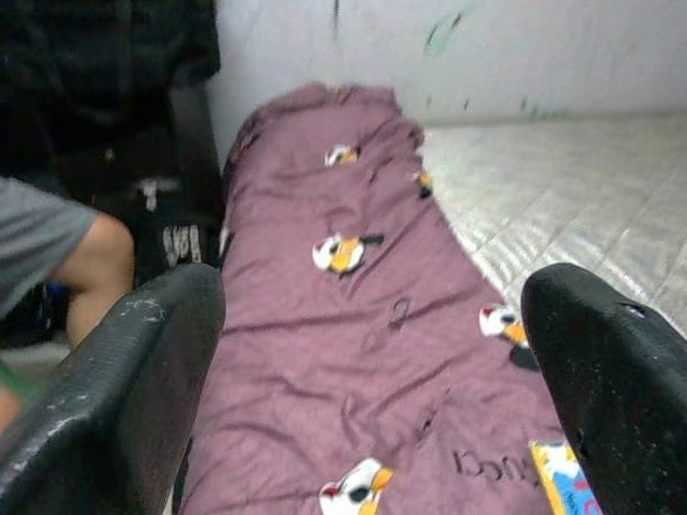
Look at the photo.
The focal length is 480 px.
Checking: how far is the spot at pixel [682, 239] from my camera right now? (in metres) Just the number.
0.85
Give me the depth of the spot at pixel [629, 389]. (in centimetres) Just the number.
7
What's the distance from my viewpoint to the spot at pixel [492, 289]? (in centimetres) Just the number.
72
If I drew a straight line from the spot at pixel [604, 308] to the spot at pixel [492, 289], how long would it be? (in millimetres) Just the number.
668
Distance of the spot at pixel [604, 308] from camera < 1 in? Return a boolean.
False
